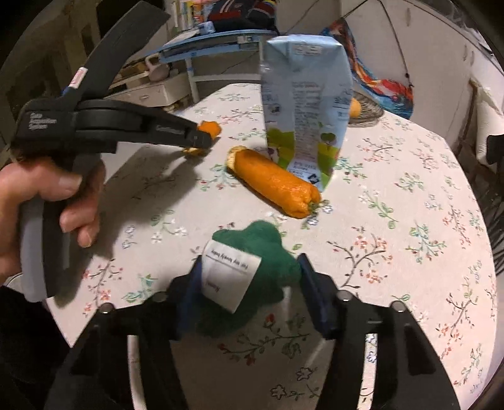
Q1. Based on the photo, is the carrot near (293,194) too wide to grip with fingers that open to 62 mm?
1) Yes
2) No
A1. 2)

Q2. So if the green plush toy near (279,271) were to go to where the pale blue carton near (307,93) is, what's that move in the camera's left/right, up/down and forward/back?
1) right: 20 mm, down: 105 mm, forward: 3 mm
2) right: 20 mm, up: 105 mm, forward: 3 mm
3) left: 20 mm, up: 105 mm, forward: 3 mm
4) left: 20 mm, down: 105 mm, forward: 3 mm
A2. 2)

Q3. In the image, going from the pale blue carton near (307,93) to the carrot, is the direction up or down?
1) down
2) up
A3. 1)

